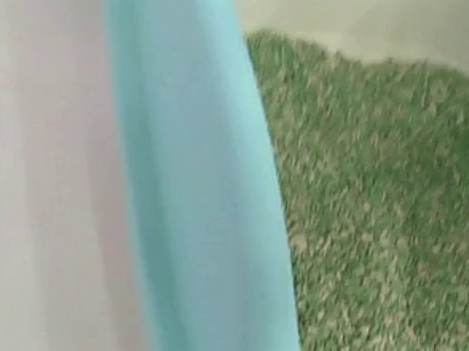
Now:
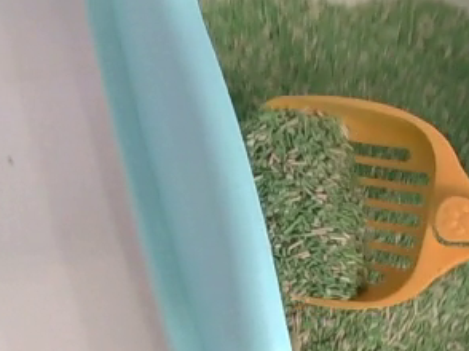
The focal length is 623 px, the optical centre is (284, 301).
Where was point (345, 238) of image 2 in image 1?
moved
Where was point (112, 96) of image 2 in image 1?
[121, 95]
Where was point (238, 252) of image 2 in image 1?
[251, 257]
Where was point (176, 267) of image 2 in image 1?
[172, 279]
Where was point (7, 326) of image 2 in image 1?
out of view
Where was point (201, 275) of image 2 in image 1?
[202, 287]
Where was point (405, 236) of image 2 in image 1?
moved
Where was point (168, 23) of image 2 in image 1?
[196, 10]
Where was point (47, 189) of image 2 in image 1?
[32, 200]
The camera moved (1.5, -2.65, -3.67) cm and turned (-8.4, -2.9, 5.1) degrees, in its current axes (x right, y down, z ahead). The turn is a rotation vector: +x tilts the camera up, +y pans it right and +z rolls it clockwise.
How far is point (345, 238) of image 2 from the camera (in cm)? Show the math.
Match in image 1: it moved, so can't triangulate
Depth by eye ~ 31.7 cm
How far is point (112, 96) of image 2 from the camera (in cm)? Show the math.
Match in image 1: (121, 95)
Lens distortion: small
Corrected for the turn = (121, 95) rotated by (8.4, 2.9, -5.1) degrees = (123, 6)
Disparity in y = 6 - 96 = -90 px
Pixels from centre = 6 - 301 = -295 px
Depth = (focal length * move down - pixels from centre * move ahead) / disparity = (623 * (-2.65) - (-295) * (-3.67)) / (-90) = (-1650.95 - 1082.65) / (-90) = -2733.6 / (-90) = 30.4 cm
